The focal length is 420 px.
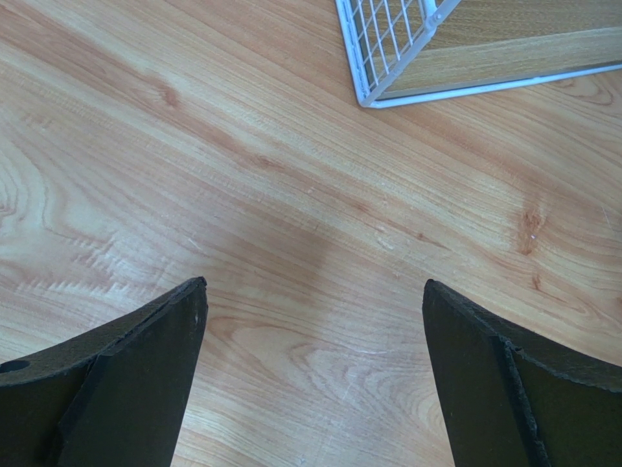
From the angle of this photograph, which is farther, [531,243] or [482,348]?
[531,243]

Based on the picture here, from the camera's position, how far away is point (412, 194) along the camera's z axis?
0.754ft

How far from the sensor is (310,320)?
0.707 feet

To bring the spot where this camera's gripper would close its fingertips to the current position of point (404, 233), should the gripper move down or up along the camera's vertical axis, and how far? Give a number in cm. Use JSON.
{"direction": "up", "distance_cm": 2.0}

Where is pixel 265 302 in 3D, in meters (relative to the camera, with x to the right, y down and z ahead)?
(-0.023, 0.035, 0.212)

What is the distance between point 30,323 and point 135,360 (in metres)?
0.143

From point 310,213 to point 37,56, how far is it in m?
0.149

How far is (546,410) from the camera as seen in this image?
0.073 m

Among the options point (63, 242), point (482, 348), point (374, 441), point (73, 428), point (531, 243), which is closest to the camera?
point (73, 428)

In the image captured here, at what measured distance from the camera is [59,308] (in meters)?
0.195

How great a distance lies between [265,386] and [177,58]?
0.557 feet

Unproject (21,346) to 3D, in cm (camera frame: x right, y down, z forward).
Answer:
(-13.2, 5.2, 19.1)

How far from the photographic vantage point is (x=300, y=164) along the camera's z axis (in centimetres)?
21.9

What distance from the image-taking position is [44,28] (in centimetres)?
20.0

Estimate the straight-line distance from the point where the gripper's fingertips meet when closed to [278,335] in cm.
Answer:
7.3

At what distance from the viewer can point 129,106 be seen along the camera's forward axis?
0.673ft

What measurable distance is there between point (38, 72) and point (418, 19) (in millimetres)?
190

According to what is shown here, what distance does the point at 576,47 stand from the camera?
0.241m

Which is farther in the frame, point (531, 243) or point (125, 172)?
point (531, 243)

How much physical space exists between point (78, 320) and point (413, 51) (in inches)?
7.39

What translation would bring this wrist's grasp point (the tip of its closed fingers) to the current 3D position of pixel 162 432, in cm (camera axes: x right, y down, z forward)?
(-3.8, 2.9, -4.5)

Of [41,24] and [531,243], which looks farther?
[531,243]

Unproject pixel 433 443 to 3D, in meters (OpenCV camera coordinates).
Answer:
(0.066, 0.113, 0.224)

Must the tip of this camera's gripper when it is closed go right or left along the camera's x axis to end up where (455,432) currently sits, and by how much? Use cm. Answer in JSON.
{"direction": "right", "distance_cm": 3.9}

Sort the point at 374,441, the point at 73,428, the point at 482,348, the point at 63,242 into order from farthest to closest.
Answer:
the point at 374,441
the point at 63,242
the point at 482,348
the point at 73,428

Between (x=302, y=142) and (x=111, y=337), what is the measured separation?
15.3 cm

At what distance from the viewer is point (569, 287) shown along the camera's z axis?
245 millimetres
